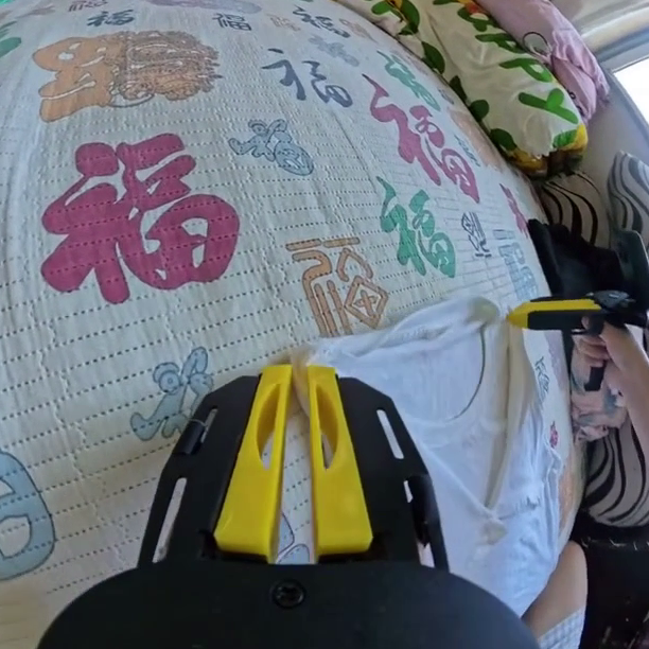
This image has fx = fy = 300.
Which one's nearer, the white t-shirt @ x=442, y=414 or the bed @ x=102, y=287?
the bed
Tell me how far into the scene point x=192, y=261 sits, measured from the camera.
18.1 cm
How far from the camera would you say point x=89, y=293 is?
14.1 cm
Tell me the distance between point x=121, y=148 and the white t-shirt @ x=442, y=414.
36.0 cm
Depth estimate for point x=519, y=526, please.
30.7 cm
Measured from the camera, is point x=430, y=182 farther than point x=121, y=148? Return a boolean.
true
